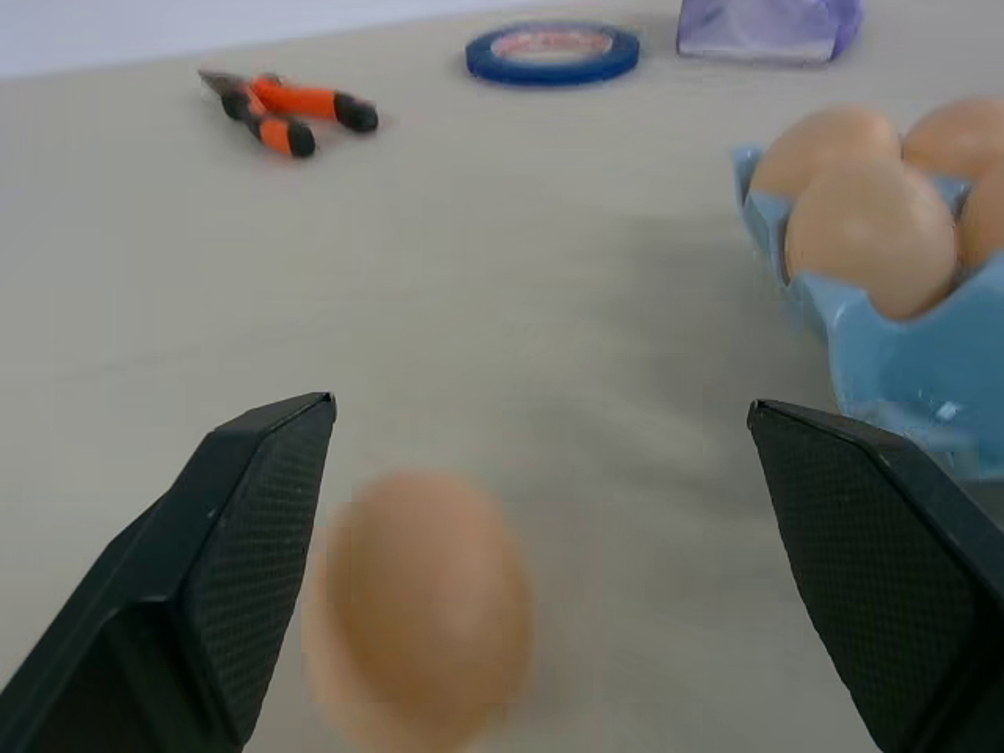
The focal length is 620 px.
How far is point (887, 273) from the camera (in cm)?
15.7
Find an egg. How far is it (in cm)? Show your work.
Pixel: (873, 228)
Opposite edges: (798, 199), (956, 264)
Span in pixels = sqrt((956 - 798)**2 + (264 - 199)**2) = 171 px
Actual span ~ 4.5 cm
Depth = focal length * actual span / span in pixels = 620 * 4.5 / 171 = 16.3 cm
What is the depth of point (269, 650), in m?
0.073
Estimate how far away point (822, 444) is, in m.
0.081
